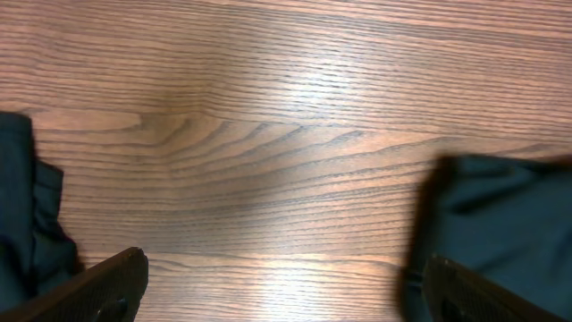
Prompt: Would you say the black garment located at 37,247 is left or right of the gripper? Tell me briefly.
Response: I'm going with left.

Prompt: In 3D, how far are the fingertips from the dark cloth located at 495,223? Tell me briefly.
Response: Distance is 27 centimeters.

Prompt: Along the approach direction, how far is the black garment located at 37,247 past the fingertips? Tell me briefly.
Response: 11 centimeters from the fingertips.

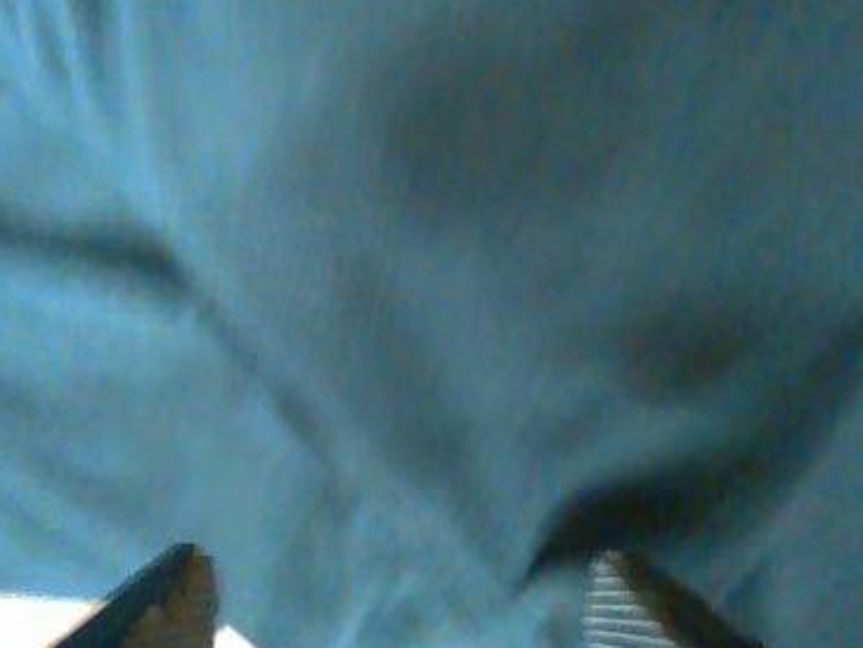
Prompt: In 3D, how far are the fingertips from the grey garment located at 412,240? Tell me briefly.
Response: Distance is 9 centimeters.

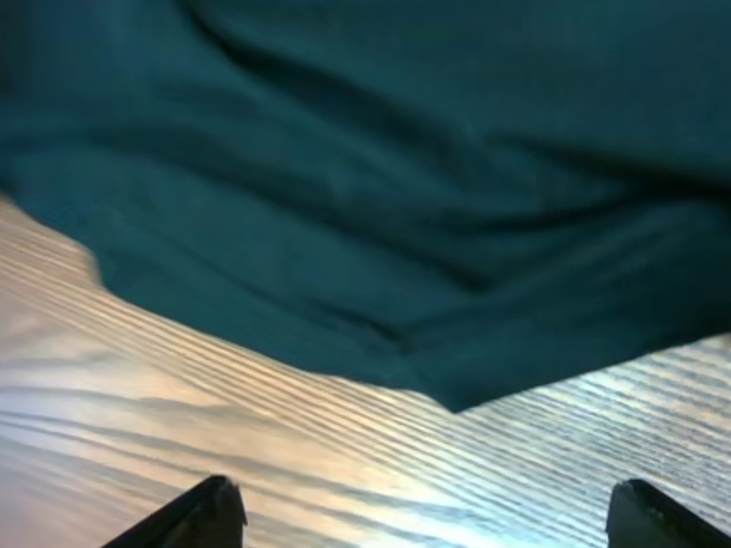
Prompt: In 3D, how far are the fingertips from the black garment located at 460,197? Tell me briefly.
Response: Distance is 10 centimeters.

